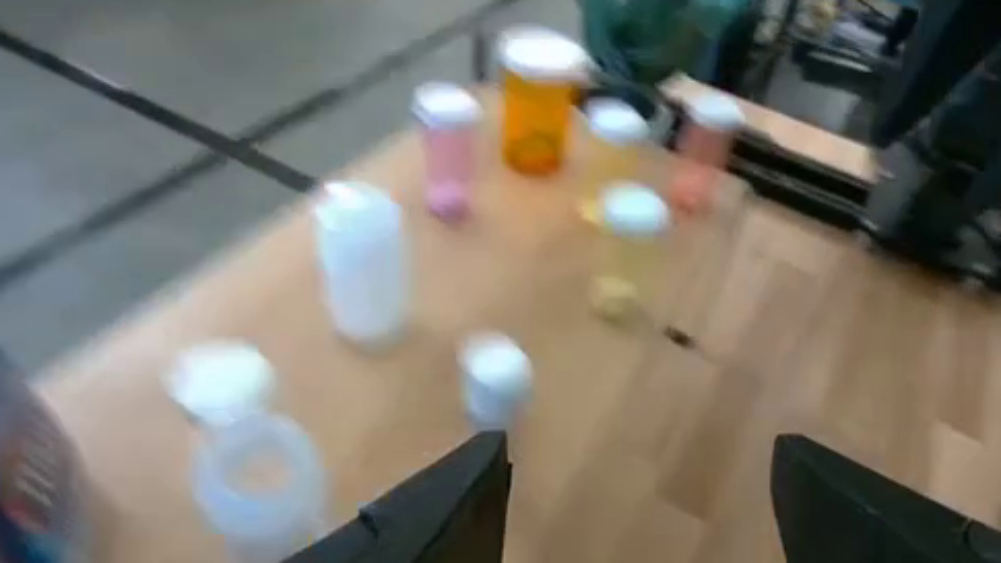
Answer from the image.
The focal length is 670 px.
Suppose a detector swapped the horizontal pixel positions of the yellow bottle at (618, 126) and the white bottle at (362, 227), with x growing rightward. Would the x-value it gives the white bottle at (362, 227) be too small or too large?
Too large

If the white bottle at (362, 227) tows the yellow bottle at (618, 126) behind it, which way is the pair heading in the image, left or right?
Left

